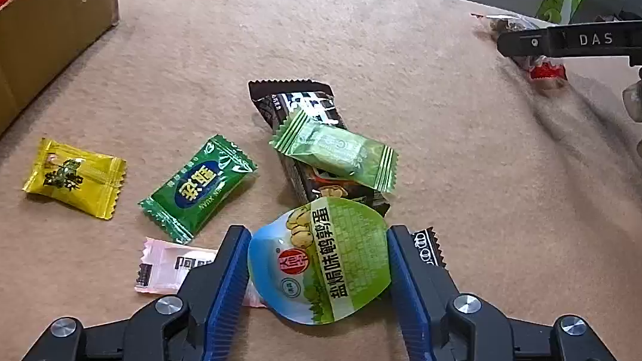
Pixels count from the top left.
Operator: If the arm carries something sideways from the brown bar to the yellow candy at (74, 177), which direction does it move across the picture, right or left?
Robot: Left.
Operator: Suppose the image is cut down the middle and the two halves trade places. Would the yellow candy at (74, 177) then sit in the left-hand half?
Robot: No.
Operator: Would a gripper starting at the right edge of the image have more or less risk of hitting the dark green candy at (197, 189) than one at the left edge?
Robot: Less.
Operator: Turning the camera which way, left or right, would fail to move the dark green candy at (197, 189) toward the centre of the frame?
Robot: Right.
Operator: Asked to hand over the left-hand one of the two as seen in the picture, which would you give, the pink wrapper or the brown bar?
Robot: The pink wrapper.
Operator: When adding a border on one side to centre the pink wrapper, which side is left without a border, left or right?
Robot: Right.
